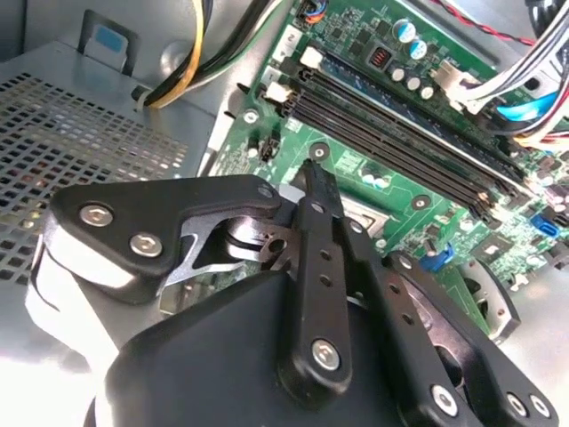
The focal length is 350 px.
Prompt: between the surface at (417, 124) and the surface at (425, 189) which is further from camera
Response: The surface at (425, 189).

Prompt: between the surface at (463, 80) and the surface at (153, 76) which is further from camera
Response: The surface at (153, 76).

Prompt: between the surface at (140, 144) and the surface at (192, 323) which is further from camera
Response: The surface at (140, 144).

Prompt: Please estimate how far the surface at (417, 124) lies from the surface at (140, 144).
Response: 121 mm.

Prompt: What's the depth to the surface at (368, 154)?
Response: 194 mm.

